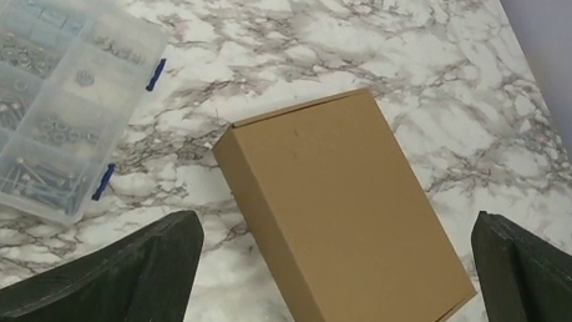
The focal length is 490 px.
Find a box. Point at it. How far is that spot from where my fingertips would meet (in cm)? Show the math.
Where the fingertips would meet: pixel (335, 224), depth ~ 14.9 cm
Box: pixel (369, 273), depth ~ 46.4 cm
Forward = object depth - fingertip depth = 46.4 - 14.9 = 31.5 cm
Right of the fingertips ~ 1.7 cm
Down from the fingertips ~ 8.7 cm
Total distance = sqrt(forward**2 + right**2 + down**2) = sqrt(31.5**2 + 1.7**2 + 8.7**2) = 32.7 cm
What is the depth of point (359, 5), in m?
0.710
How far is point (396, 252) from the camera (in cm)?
49.2
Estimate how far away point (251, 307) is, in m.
0.455
